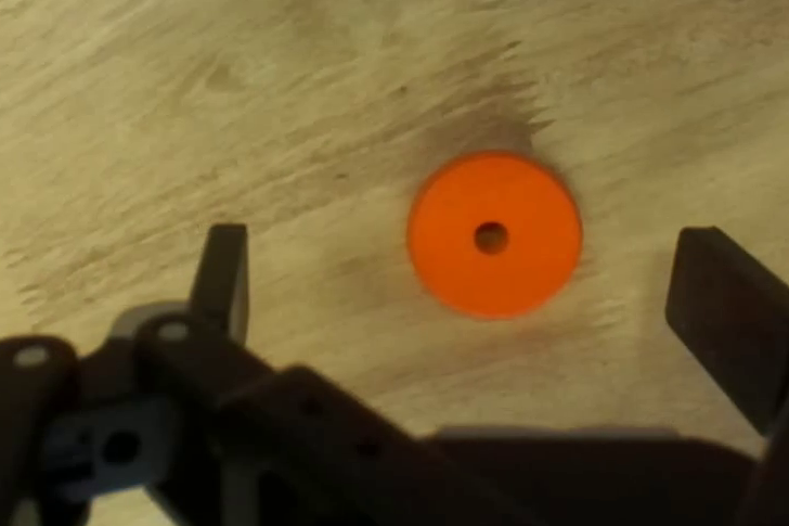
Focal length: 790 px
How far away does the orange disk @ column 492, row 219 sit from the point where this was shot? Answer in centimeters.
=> Around 17.4 cm.
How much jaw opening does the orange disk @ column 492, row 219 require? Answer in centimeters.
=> Around 3.7 cm.
